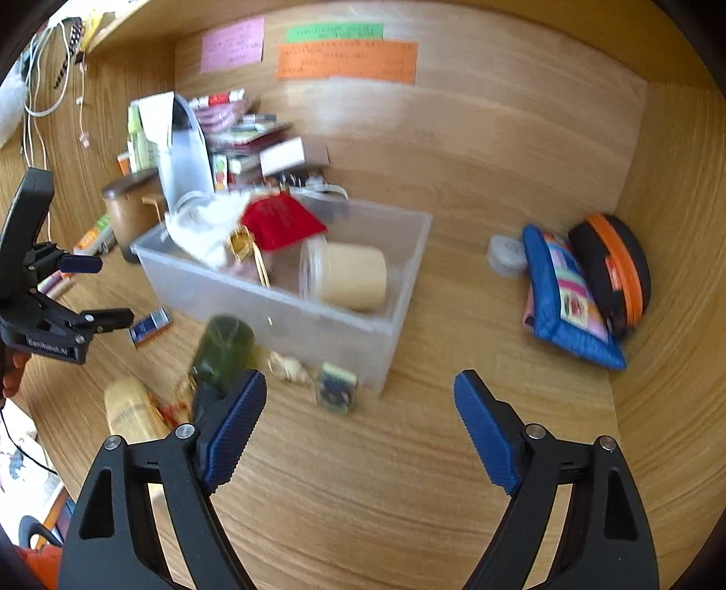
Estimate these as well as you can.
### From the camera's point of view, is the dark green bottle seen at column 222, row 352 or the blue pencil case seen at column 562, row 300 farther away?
The blue pencil case

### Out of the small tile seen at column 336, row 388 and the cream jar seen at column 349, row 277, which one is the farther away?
The cream jar

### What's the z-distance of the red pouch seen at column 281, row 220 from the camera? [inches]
9 inches

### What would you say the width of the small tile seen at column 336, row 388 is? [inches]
1 inch

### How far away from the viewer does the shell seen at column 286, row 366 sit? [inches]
8 inches

